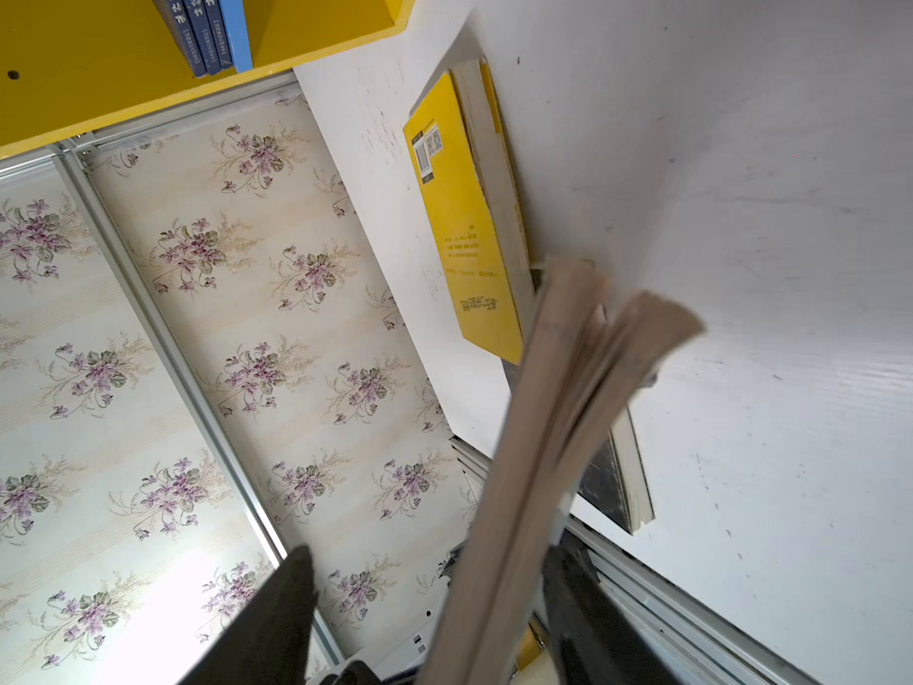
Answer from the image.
Query: If the wrist rolled 180 degrees so the camera is upside down, would the yellow book at (453, 133) show up to the left or right of the navy book at (173, 5)?
Result: Left
Query: Does dragging the navy book at (173, 5) rightward take it away from the middle of the image?
Result: No
